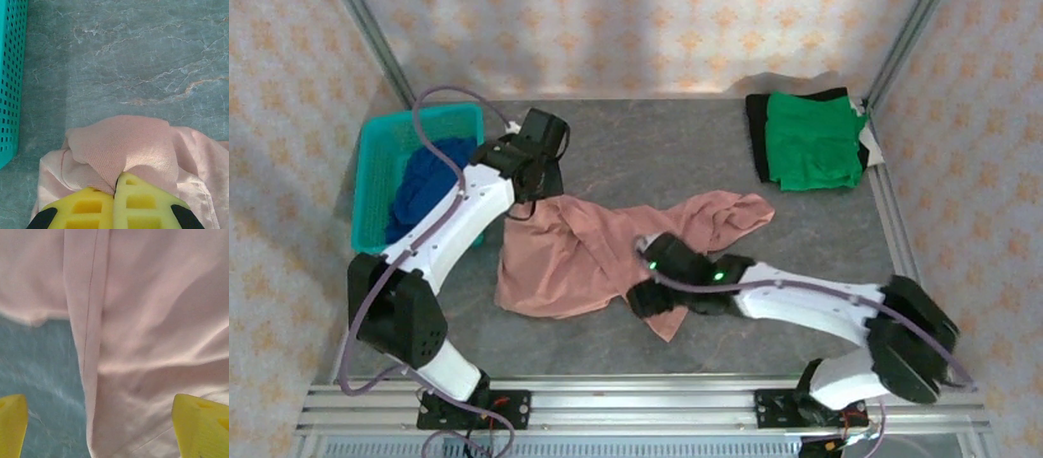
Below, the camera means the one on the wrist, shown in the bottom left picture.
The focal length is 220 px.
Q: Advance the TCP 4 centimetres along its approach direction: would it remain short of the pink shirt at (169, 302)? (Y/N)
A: Y
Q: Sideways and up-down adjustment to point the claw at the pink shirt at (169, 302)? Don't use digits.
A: right by five centimetres, up by one centimetre
